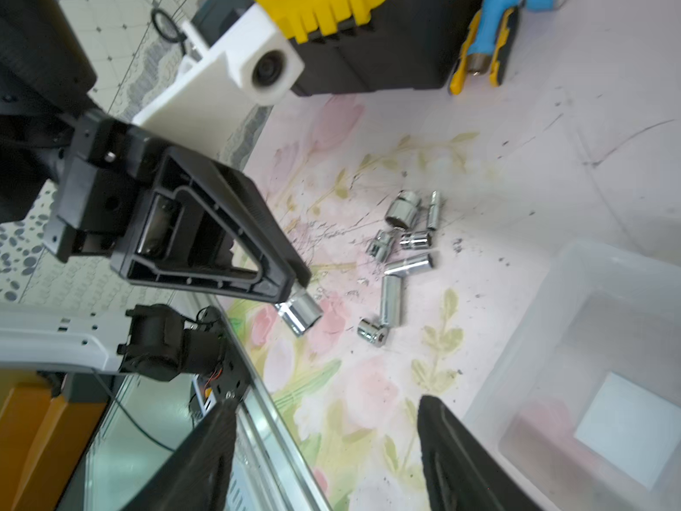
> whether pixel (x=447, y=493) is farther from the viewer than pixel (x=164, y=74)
nope
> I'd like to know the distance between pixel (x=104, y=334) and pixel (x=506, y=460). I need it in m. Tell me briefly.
roughly 0.443 m
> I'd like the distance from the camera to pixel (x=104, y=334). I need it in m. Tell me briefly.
Around 0.356 m.
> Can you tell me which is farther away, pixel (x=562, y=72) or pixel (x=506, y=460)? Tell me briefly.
Probably pixel (x=562, y=72).
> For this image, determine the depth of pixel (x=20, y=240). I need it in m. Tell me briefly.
0.509 m or so.
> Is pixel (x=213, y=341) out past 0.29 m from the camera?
yep
